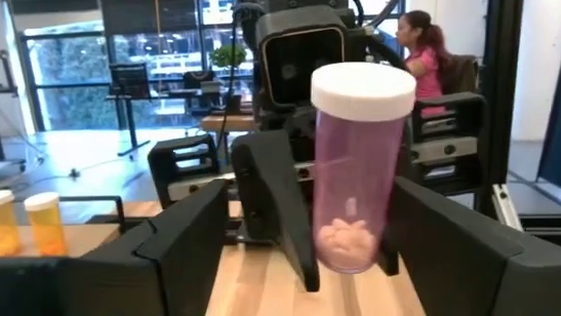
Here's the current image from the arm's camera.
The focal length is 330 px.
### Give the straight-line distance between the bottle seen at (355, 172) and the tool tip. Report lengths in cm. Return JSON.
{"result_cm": 2.5}

